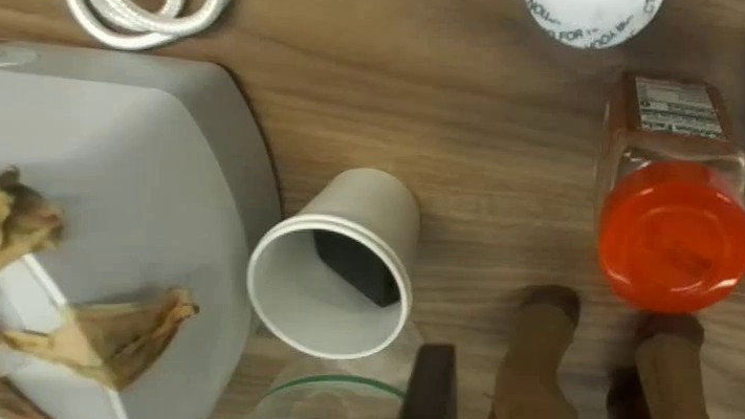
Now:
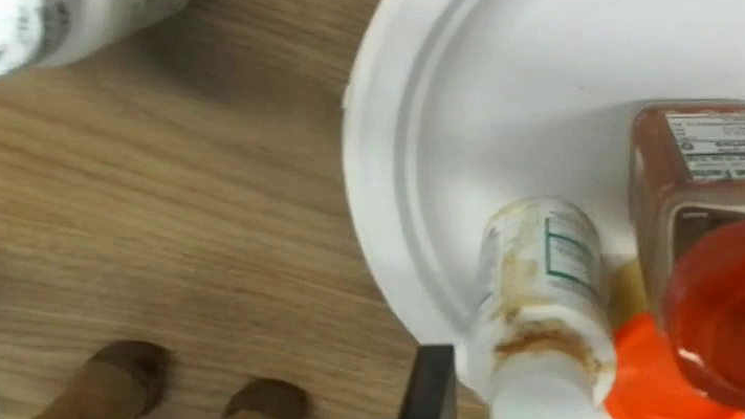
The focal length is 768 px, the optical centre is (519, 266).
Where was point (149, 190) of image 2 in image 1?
[580, 149]
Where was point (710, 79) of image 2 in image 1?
out of view
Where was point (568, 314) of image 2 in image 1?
out of view
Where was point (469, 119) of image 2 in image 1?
out of view
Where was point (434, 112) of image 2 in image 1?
out of view
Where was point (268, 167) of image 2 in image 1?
hidden
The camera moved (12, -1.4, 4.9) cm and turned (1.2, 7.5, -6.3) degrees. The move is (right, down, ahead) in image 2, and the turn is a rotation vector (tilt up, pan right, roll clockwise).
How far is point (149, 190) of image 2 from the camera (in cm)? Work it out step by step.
In image 1: (580, 149)
Lens distortion: small
With the camera's turn undone = (580, 149) rotated by (-1.2, -7.5, 6.3) degrees = (491, 168)
Parallax in x = 491 - 149 = 342 px
Pixels from centre = 491 - 519 = -28 px
Depth = (focal length × move right - pixels from centre × move ahead) / parallax = (768 × 12 - (-28) × 4.9) / 342 = (9216 - (-137.2)) / 342 = 9353.2 / 342 = 27.3 cm
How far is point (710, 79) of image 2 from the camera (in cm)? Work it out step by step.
In image 1: out of view, so can't triangulate
Depth ≈ 24.5 cm
